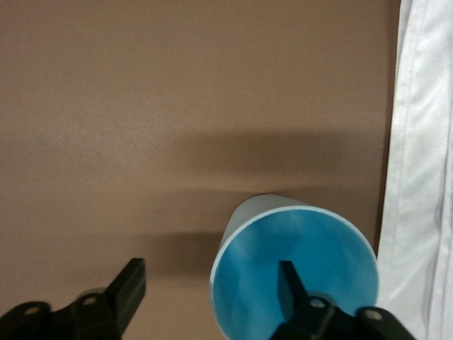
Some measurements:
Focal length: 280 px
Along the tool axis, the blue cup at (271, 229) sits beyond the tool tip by 0.042 m.
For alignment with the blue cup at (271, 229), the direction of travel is right.
